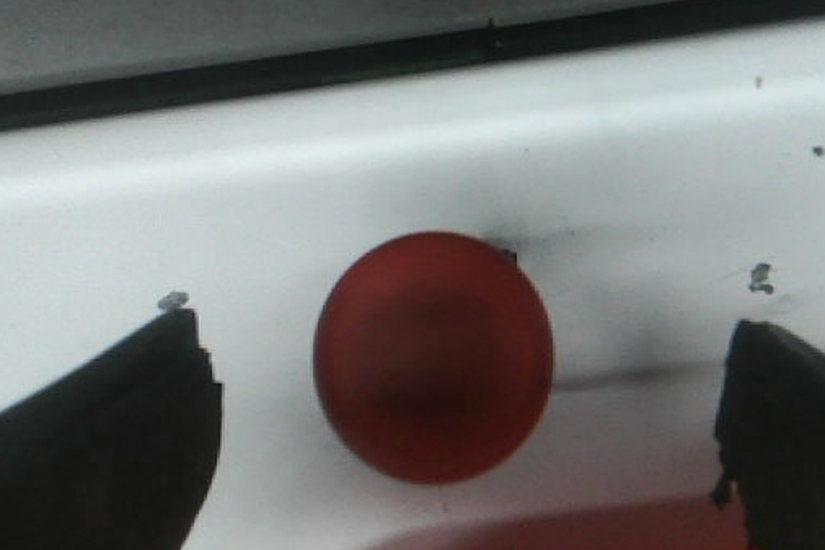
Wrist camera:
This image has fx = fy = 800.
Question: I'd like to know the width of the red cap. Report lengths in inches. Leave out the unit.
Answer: 1.5

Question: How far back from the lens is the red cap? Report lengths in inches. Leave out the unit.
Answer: 5.0

